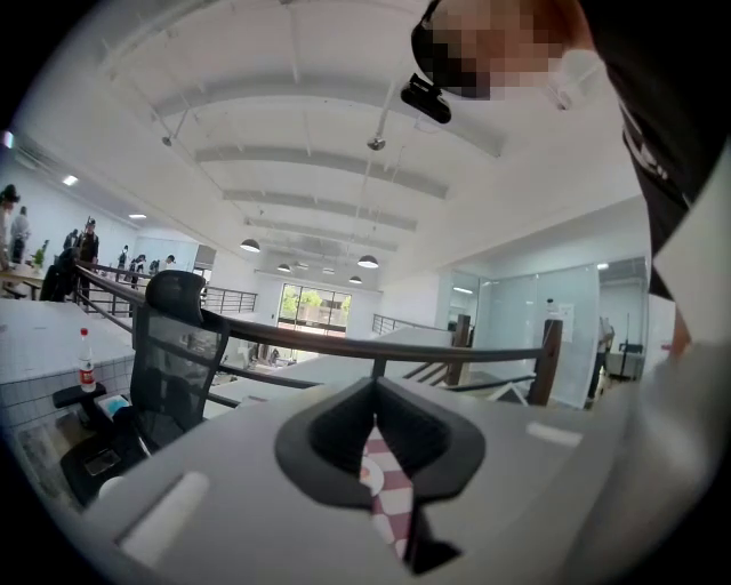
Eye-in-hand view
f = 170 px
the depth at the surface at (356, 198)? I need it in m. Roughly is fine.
3.8
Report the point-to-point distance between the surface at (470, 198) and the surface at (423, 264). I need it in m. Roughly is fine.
1.8
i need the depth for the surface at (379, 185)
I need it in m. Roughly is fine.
3.2
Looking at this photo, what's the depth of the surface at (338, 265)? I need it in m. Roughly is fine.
6.2
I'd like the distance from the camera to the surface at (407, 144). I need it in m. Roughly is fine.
2.2
